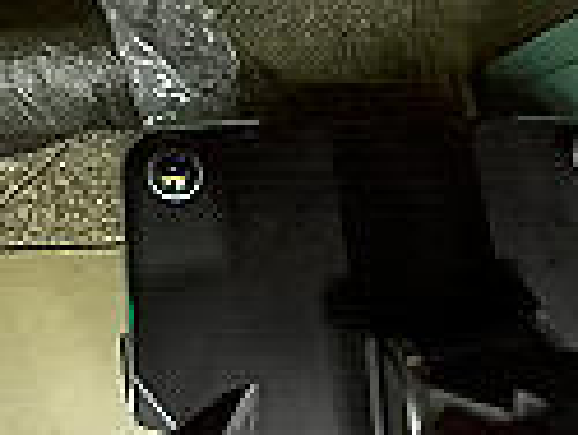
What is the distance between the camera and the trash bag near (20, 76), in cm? 46.1
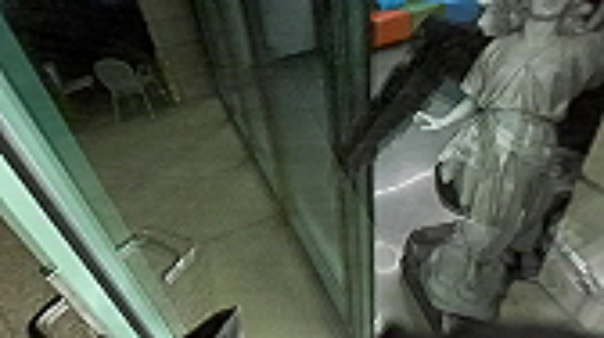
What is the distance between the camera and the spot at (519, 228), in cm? 113.4
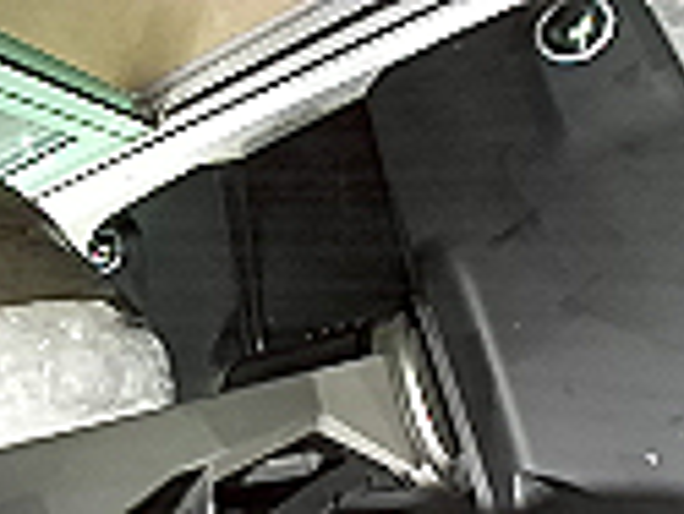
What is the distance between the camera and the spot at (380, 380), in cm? 33.2
